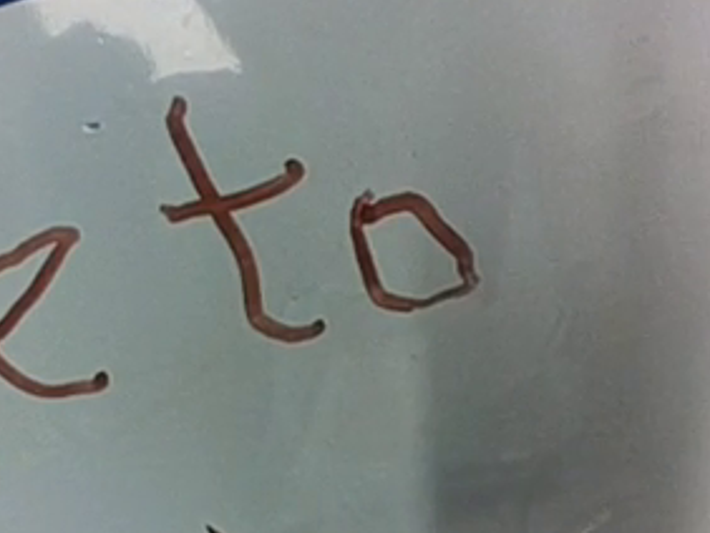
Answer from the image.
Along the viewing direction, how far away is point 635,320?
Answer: 132 mm
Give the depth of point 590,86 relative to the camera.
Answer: 119 mm
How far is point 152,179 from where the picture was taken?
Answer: 124 mm
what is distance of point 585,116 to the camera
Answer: 120 mm
